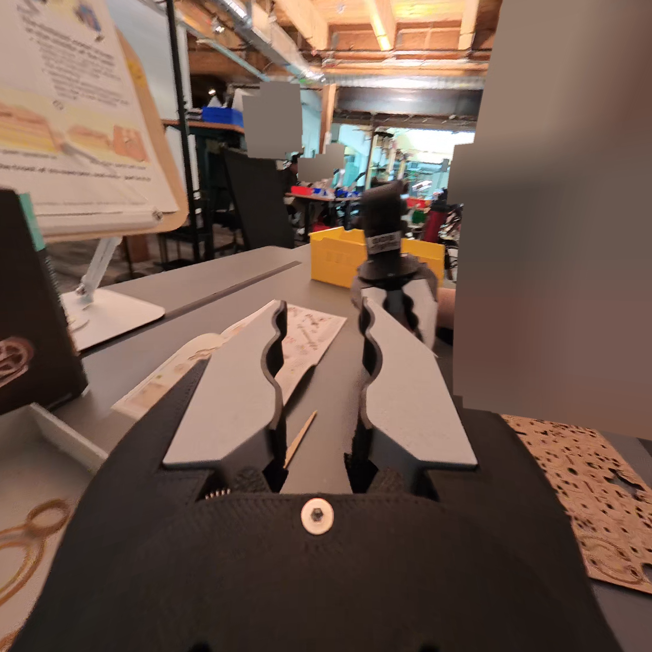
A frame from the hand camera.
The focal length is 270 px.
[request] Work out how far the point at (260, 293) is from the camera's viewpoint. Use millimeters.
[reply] Estimated at 531mm.
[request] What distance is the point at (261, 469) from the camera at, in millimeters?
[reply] I'd estimate 75mm.
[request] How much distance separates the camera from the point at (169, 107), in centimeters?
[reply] Roughly 423.5cm.
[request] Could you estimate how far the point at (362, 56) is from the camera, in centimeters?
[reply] Looks like 477.2cm.
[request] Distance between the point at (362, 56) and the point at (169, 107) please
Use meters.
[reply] That's roughly 3.383m.
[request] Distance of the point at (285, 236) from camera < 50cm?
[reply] no
